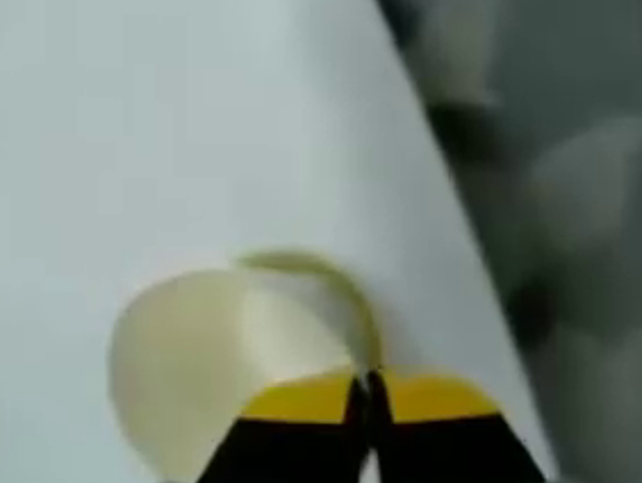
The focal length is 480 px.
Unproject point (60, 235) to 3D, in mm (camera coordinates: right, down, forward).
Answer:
(-167, 2, 280)

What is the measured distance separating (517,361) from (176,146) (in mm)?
225

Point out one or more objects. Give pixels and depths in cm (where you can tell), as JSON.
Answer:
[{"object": "paper cup", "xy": [226, 351]}, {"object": "white table", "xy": [103, 60], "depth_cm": 28.8}]

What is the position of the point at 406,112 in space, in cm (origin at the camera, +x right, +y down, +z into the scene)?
(4.7, -7.0, 25.5)

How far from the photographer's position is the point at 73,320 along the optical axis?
0.897ft

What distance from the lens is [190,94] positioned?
0.902 feet

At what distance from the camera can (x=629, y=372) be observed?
21.9 cm

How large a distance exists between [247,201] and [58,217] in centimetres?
13.2

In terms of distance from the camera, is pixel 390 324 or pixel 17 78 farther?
pixel 17 78

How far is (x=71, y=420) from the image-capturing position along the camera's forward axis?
0.268m

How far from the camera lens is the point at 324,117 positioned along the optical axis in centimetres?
26.1

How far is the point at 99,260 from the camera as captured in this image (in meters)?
0.274

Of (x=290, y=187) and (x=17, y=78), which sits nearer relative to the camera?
(x=290, y=187)

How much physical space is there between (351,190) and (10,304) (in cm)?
24.3

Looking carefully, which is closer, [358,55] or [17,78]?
[358,55]

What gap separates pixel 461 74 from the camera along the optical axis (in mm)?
249

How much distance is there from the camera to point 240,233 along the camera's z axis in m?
0.262

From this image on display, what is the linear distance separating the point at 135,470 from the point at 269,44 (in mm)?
273
